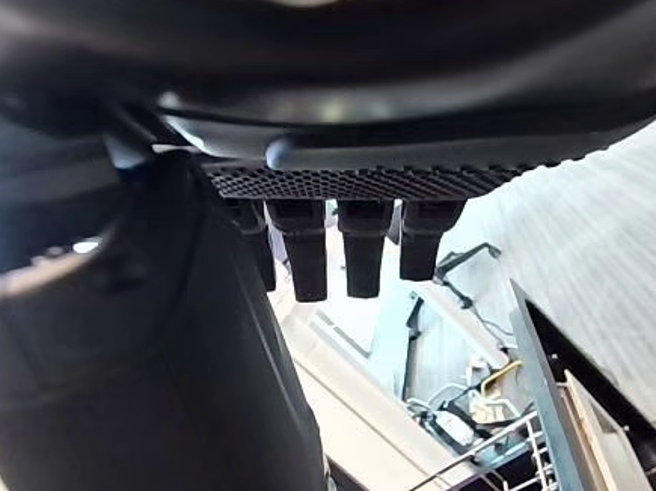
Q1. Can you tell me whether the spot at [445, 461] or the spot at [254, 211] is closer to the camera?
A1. The spot at [254, 211].

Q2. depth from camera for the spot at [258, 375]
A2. 6.3 cm.

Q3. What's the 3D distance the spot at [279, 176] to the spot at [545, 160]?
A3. 4.8 cm.

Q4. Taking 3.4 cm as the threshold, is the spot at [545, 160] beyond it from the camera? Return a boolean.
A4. True

